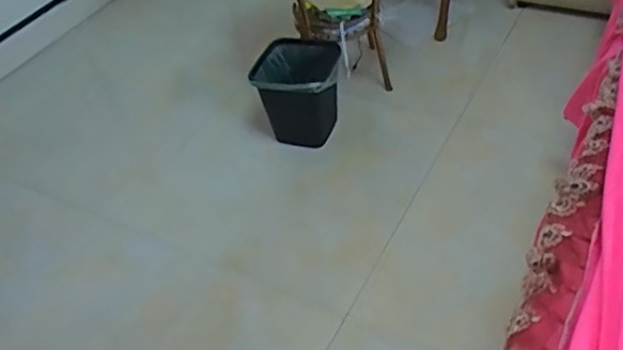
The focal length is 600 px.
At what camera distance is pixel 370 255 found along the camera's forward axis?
1.653 metres

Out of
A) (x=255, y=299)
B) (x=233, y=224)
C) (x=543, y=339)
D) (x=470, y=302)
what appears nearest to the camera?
(x=543, y=339)

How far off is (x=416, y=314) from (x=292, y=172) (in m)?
0.673

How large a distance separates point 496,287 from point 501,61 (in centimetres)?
132.0

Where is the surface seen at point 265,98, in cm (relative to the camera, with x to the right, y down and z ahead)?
(-14.2, -23.7, 185.1)

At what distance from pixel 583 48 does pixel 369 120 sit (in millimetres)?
1022

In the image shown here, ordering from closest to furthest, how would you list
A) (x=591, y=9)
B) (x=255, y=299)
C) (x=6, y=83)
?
(x=255, y=299), (x=591, y=9), (x=6, y=83)

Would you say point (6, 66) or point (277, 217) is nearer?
point (277, 217)

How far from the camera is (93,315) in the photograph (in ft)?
6.155

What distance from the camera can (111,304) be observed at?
1.861m

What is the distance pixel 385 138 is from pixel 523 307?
109.3cm

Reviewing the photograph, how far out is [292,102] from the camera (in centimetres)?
188.6

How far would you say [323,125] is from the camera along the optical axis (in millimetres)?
1948

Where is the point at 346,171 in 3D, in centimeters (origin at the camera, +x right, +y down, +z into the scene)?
(11.3, -1.2, 190.7)

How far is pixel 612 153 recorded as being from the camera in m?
1.025

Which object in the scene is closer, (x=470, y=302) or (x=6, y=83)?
(x=470, y=302)

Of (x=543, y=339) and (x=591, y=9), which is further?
(x=591, y=9)

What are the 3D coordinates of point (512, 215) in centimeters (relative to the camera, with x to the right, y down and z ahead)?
(52.9, 10.5, 156.0)

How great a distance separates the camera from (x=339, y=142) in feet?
6.534

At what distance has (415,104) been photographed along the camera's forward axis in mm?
2050

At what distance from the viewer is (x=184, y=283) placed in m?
1.832

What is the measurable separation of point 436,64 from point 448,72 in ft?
0.198

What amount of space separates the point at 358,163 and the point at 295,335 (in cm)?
61.6
